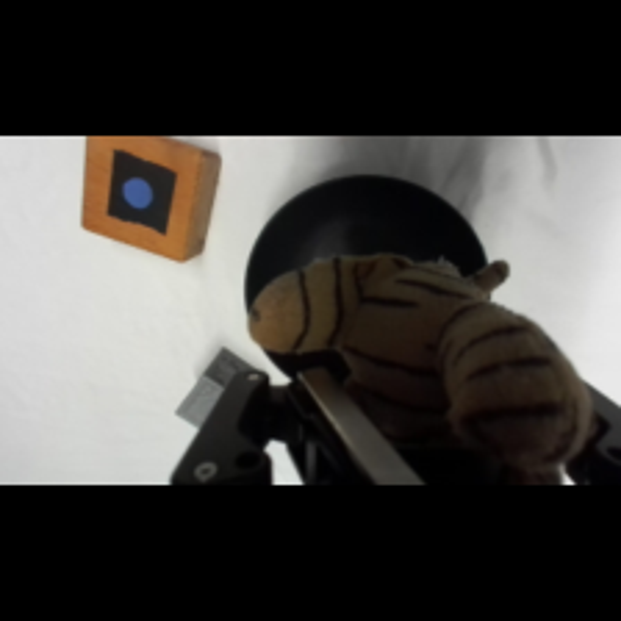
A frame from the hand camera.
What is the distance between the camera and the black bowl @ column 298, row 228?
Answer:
~26.3 cm
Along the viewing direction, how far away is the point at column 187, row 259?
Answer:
~28.1 cm
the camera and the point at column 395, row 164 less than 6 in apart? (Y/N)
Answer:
N
